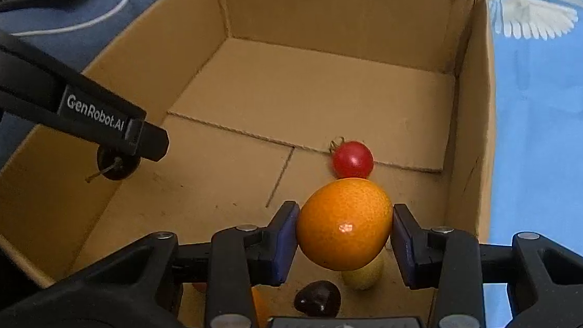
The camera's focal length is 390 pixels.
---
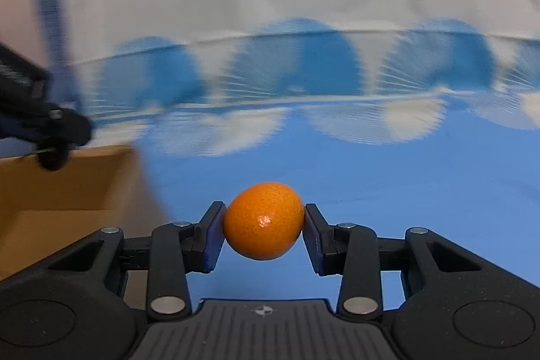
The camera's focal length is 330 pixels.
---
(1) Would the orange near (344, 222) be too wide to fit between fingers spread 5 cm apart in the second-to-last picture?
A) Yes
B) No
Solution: B)
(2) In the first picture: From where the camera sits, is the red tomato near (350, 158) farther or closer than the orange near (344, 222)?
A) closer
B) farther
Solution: B)
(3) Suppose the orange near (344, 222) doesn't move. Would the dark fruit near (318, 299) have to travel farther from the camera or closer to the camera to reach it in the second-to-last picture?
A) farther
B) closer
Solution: B)
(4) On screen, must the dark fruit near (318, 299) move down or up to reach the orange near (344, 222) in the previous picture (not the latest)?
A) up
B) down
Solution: A)
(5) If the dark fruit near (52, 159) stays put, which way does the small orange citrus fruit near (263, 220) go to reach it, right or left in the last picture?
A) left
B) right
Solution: A)
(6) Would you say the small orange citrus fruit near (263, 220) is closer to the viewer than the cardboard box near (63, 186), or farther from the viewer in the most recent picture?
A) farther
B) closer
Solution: B)
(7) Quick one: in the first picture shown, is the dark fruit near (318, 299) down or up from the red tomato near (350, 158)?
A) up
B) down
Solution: B)
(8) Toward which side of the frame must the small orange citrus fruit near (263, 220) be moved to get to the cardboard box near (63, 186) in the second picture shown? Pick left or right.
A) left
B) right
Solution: A)
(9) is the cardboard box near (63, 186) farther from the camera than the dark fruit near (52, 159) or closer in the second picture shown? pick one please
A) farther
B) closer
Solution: A)
